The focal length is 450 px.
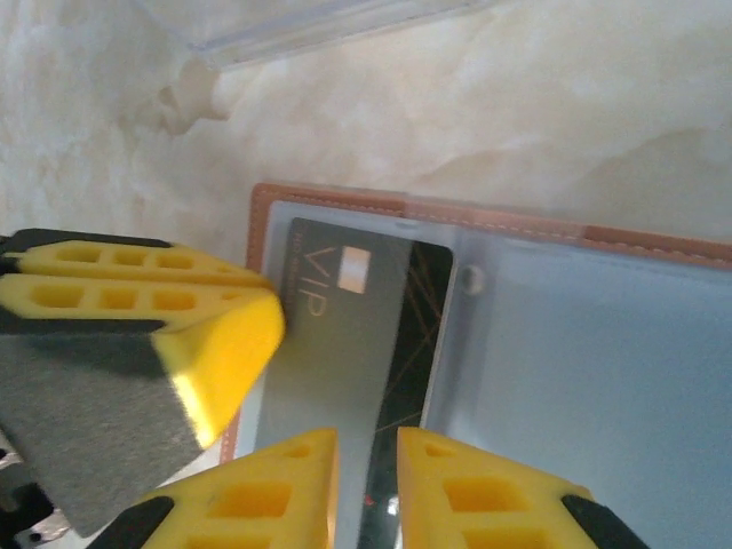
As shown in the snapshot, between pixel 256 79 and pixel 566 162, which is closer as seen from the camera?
pixel 566 162

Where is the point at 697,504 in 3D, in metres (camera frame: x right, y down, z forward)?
(0.062, 0.042, 0.084)

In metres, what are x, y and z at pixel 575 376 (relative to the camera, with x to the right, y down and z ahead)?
(0.045, 0.021, 0.095)

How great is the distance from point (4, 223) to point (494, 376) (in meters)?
0.34

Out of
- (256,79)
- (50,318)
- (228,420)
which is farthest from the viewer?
(256,79)

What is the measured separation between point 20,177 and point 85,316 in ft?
0.83

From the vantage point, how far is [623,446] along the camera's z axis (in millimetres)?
90

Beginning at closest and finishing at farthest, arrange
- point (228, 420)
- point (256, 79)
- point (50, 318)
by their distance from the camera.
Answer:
point (50, 318), point (228, 420), point (256, 79)

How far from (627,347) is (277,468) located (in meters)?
0.07

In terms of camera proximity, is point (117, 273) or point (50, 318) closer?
point (50, 318)

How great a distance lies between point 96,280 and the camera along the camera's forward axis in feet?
0.35

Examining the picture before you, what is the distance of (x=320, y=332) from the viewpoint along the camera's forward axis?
0.402 feet

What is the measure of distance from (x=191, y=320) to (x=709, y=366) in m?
0.10

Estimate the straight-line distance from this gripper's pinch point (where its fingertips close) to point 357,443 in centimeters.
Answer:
2.4

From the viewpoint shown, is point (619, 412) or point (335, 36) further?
point (335, 36)

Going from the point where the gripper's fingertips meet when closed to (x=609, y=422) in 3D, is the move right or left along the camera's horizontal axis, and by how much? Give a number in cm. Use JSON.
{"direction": "right", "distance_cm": 4.9}

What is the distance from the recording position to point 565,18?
0.296 ft

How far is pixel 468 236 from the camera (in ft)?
0.35

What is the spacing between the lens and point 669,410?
0.09m

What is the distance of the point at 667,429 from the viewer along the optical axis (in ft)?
0.28

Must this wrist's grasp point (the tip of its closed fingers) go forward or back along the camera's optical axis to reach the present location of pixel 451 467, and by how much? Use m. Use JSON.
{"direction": "back", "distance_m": 0.021}

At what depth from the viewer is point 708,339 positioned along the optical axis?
8.1 centimetres

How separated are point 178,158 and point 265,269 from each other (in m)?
0.07

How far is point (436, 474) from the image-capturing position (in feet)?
0.23

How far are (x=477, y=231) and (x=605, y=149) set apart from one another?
3.1cm

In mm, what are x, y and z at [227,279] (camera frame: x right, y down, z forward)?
(-39, 0, 125)

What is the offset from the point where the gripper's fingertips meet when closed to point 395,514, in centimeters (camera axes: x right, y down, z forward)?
(0.7, 2.3, 1.7)
